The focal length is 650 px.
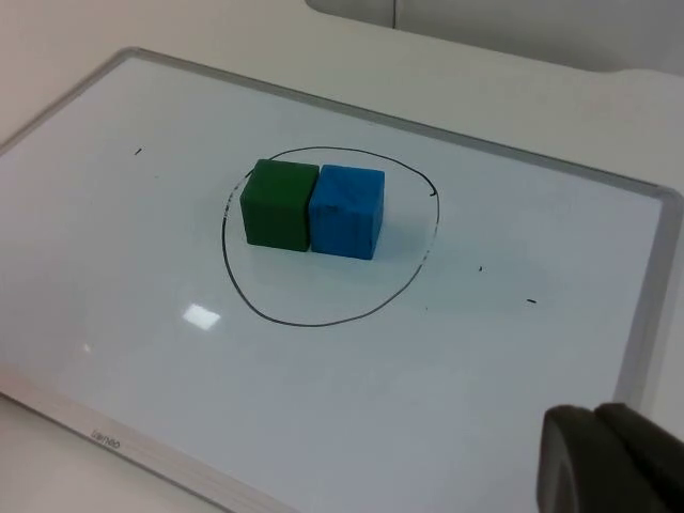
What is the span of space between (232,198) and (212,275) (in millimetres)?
88

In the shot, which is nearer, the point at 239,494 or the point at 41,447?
the point at 239,494

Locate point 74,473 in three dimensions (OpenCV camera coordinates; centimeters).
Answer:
(-16.0, 12.0, 39.6)

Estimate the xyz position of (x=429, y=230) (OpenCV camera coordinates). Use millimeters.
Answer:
(71, -36, 522)

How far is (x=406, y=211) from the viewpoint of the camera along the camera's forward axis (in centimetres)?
53.8

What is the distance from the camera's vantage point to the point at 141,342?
0.46 meters

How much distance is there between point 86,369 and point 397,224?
10.05 inches

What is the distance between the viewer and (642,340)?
1.465 ft

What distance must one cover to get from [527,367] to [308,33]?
0.49 meters

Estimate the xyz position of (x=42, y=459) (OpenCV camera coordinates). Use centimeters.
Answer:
(-18.3, 11.3, 40.3)

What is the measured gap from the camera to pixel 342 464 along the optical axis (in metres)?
0.39

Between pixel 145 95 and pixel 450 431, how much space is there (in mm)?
467

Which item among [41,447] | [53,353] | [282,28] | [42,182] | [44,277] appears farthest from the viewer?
[282,28]

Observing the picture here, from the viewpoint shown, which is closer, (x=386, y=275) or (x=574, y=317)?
(x=574, y=317)

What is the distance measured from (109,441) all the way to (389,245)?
24.5 cm

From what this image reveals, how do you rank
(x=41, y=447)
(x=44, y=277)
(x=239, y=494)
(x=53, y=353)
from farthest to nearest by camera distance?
(x=44, y=277), (x=53, y=353), (x=41, y=447), (x=239, y=494)

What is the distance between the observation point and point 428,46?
717mm

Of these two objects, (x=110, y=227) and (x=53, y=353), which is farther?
(x=110, y=227)

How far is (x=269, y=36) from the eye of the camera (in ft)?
2.43

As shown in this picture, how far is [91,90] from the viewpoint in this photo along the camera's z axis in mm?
677

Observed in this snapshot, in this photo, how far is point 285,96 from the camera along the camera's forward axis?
65.7 centimetres

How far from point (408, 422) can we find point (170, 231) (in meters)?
0.25

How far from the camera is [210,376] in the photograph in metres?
0.44
